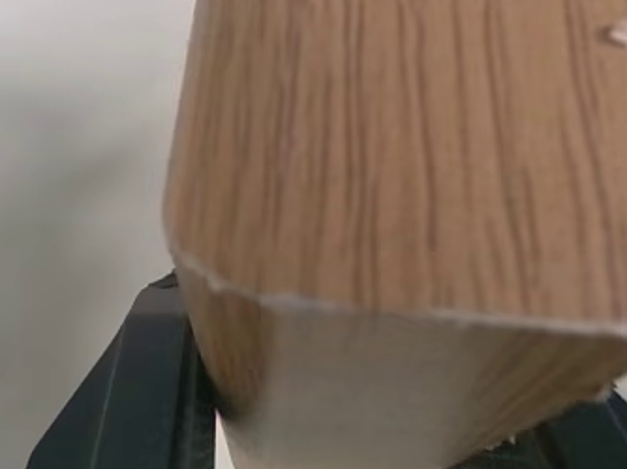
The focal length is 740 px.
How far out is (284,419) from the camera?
6.5cm

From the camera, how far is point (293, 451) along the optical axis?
7.7cm

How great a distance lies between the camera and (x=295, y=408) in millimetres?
63

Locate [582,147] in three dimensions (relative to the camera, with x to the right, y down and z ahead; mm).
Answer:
(19, -6, 54)

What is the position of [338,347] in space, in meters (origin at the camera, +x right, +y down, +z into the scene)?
(0.002, 0.008, 0.056)

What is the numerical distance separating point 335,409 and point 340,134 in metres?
0.024

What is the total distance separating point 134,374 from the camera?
69mm

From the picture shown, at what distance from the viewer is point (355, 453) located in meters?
0.076

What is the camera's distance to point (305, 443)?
0.073 metres

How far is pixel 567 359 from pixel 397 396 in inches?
0.54

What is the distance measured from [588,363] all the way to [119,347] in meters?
0.043

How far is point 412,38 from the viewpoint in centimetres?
5.6

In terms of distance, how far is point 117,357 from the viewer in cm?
7.1

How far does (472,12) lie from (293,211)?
2.1 centimetres

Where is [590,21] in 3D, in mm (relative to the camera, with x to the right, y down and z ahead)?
(21, -16, 58)

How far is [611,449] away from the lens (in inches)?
2.69

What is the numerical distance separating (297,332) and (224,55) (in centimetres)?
2.2
